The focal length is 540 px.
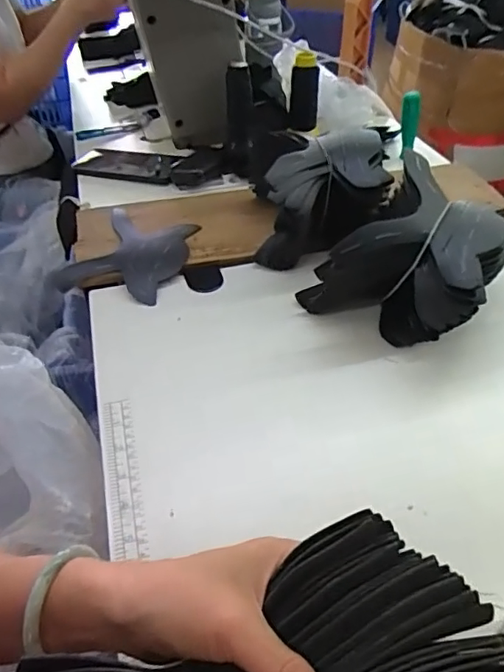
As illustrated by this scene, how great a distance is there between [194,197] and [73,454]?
42.4 centimetres

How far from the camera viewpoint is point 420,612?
230 mm

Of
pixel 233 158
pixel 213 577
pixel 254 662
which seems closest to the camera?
pixel 254 662

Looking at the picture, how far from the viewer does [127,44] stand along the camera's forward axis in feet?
4.35

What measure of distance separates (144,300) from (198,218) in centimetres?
16.0

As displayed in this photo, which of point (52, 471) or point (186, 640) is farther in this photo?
point (52, 471)

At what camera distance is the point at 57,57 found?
112.0 cm

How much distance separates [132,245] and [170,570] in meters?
0.45

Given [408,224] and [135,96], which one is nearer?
[408,224]

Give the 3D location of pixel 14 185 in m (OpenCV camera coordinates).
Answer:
(-0.508, -0.322, 1.152)

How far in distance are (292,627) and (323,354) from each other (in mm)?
301

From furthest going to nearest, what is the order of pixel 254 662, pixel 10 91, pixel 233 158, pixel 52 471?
1. pixel 10 91
2. pixel 233 158
3. pixel 52 471
4. pixel 254 662

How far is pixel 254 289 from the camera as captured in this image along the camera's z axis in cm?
59.6

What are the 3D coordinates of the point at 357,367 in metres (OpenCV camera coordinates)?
(0.097, 0.029, 0.497)

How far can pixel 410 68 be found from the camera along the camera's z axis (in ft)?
7.68

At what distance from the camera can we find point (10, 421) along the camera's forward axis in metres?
0.43

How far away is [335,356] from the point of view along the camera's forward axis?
0.51 m

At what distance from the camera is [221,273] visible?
2.021 ft

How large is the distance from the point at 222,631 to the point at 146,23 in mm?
793

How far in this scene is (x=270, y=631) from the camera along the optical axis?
24.0 centimetres

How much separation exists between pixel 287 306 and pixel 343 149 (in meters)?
0.21

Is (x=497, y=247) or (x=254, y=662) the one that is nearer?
(x=254, y=662)

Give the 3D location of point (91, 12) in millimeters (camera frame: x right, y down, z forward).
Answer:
(-347, -696, 1162)
